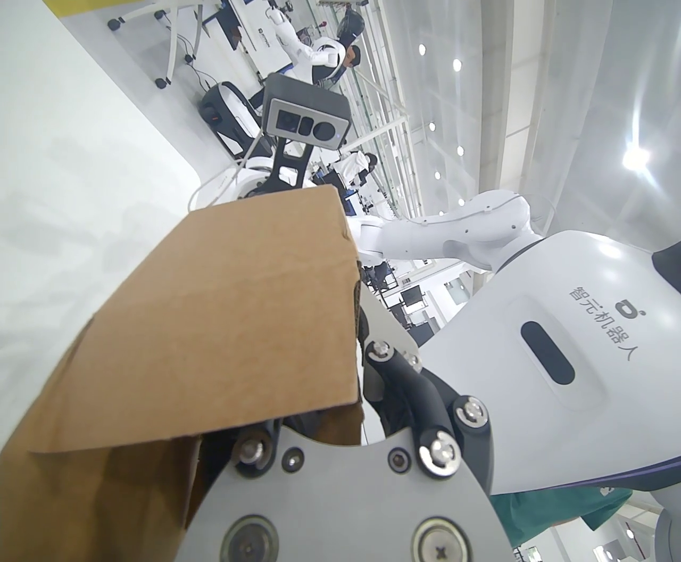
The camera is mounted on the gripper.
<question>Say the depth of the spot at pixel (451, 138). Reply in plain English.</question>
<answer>From where the picture was taken, the spot at pixel (451, 138) is about 17.3 ft away.</answer>
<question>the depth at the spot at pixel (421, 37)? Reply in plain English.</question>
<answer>Relative to the camera, the spot at pixel (421, 37) sits at a depth of 14.0 ft.</answer>
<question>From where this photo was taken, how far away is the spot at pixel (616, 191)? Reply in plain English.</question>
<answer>The camera depth at the spot at pixel (616, 191) is 10.2 ft.</answer>
